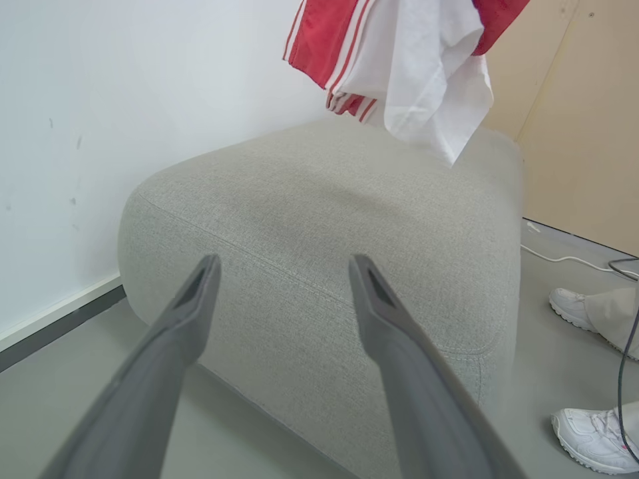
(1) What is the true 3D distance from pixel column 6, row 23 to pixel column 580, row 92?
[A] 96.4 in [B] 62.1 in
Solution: B
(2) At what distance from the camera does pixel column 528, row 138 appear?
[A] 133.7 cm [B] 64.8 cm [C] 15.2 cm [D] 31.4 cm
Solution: A
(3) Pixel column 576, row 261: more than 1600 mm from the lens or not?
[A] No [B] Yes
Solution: A
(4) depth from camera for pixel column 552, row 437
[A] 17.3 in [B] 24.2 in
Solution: B
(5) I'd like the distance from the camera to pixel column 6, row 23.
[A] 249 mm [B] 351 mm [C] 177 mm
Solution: B
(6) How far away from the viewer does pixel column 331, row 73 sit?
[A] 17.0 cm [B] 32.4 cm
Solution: B
